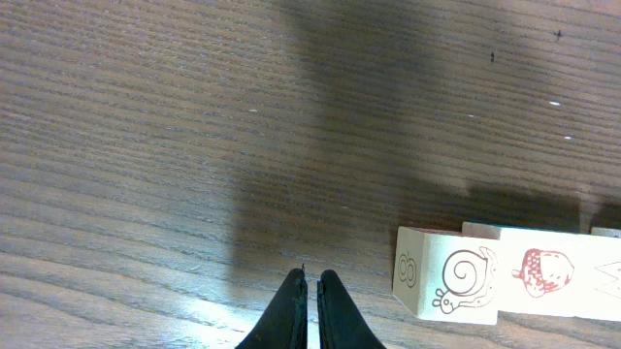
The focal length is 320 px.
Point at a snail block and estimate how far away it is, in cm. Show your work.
Location: (457, 281)
Endpoints: (393, 272), (495, 279)
Size in pixels = sqrt((495 - 393)^2 + (279 - 272)^2) = 102 px
Physical size ≈ 3.8 cm
Distance = focal length * physical size / size in pixels = 320 * 3.8 / 102 = 11.9 cm
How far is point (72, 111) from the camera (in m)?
0.131
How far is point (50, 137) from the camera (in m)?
0.129
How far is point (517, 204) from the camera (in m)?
0.149
